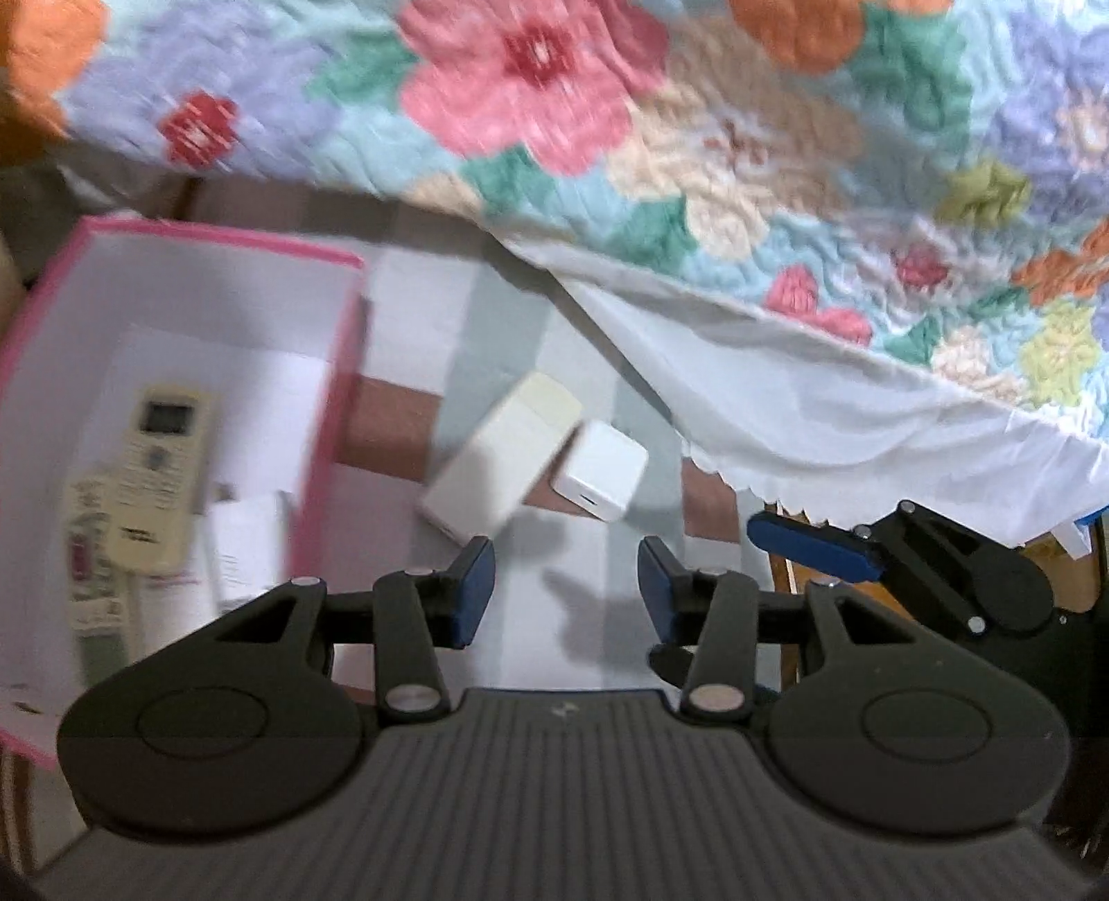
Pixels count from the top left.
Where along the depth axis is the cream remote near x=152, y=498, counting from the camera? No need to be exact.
22 centimeters
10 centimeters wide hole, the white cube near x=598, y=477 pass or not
yes
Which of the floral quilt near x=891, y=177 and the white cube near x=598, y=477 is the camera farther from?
the white cube
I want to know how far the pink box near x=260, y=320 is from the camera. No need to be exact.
29 centimeters
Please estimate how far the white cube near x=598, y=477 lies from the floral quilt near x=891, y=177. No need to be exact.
27 centimeters
